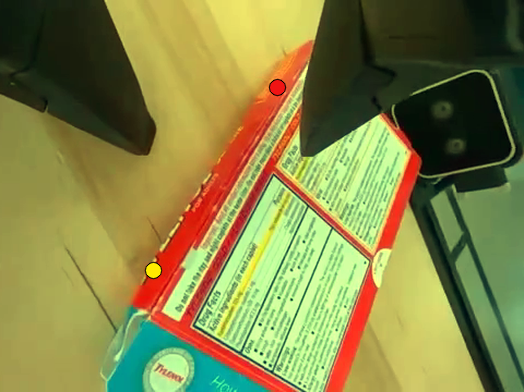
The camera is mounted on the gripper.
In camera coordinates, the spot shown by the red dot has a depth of 0.136 m.
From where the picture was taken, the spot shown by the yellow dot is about 0.103 m away.
